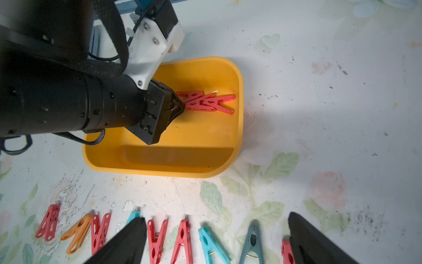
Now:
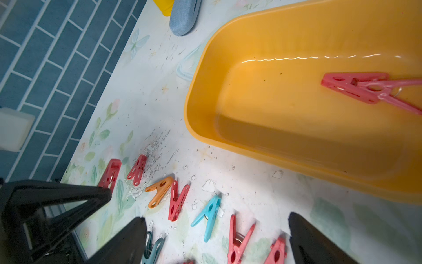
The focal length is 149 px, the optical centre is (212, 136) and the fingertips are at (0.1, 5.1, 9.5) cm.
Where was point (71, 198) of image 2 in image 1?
out of view
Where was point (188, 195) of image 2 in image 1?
[110, 222]
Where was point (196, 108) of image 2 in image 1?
[98, 147]
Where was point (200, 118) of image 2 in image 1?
[106, 154]
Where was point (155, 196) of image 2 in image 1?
[73, 239]
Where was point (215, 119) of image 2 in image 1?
[122, 150]
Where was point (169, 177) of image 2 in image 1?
[87, 215]
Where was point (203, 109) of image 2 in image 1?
[107, 146]
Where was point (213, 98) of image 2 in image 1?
[117, 133]
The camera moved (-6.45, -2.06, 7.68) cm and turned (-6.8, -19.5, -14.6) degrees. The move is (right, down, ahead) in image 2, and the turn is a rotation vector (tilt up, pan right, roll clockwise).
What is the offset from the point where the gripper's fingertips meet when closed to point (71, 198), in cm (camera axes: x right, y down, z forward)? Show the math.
Match in image 1: out of view, so can't triangulate
Depth by eye ≈ 15.2 cm
Right of the camera ≈ -14.6 cm
Down from the camera ≈ 5.8 cm
From the fingertips = (right, down, depth) - fingertips = (-14.6, 5.8, 15.2) - (0.1, 5.1, 9.5) = (-14.7, 0.7, 5.7) cm
Between the fingers? no
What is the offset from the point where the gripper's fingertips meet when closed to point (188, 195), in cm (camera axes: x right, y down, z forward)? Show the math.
Match in image 1: (110, 222)
Lens distortion: small
With the camera's turn undone = (110, 222) rotated by (6.8, 19.5, 14.6) degrees = (163, 172)
Parallax in x = 163 - 188 = -25 px
Pixels from centre = 163 - 212 = -49 px
Depth = (focal length × move right - pixels from centre × move ahead) / parallax = (149 × (-6.45) - (-49) × 7.68) / (-25) = (-961.05 - (-376.32)) / (-25) = -584.73 / (-25) = 23.4 cm
Right of the camera ≈ -3.9 cm
Down from the camera ≈ 8.6 cm
From the fingertips = (right, down, depth) - fingertips = (-3.9, 8.6, 23.4) - (0.1, 5.1, 9.5) = (-4.0, 3.5, 13.9) cm
Between the fingers? no
